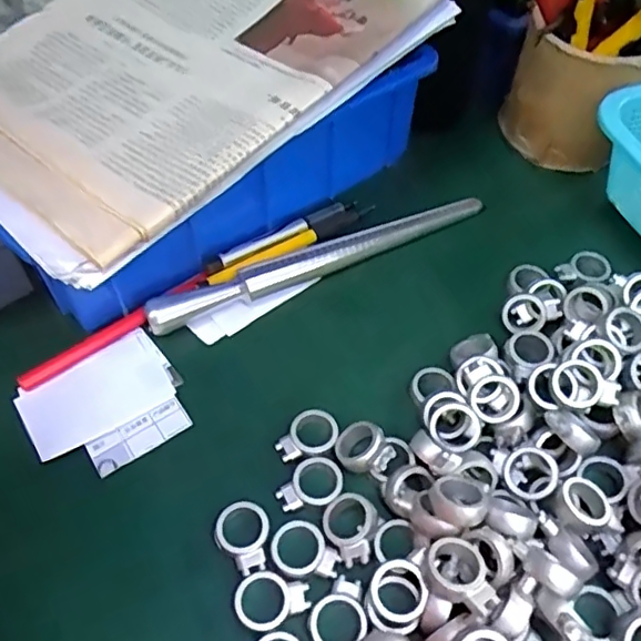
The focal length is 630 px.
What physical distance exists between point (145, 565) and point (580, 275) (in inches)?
12.25

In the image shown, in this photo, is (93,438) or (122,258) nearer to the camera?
(122,258)

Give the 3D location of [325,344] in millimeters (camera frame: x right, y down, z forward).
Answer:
(3, 14, 376)

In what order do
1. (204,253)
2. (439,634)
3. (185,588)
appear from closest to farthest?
(439,634) < (185,588) < (204,253)

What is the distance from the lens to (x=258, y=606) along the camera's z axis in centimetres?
28.8

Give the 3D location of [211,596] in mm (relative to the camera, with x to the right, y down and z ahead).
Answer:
(-51, 128, 292)

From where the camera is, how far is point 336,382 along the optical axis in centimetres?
36.0

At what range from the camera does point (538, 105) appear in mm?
452

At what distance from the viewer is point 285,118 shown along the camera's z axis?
339mm

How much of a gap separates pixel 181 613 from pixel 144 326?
0.577ft

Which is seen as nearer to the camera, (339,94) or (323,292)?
(339,94)

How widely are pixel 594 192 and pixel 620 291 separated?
0.108 metres

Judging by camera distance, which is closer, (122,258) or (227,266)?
(122,258)

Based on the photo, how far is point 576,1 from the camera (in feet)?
1.269

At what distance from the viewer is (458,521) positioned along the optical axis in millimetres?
288

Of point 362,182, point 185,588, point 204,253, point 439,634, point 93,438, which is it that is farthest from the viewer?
point 362,182

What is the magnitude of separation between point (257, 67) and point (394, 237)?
138 mm

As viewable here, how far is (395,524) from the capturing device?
12.24 inches

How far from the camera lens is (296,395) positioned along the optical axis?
355mm

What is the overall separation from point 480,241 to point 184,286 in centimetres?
20.1

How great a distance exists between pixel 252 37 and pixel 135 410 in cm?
23.7

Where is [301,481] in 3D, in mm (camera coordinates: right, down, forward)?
(-10, 84, 327)

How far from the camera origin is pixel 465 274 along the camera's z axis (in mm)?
412
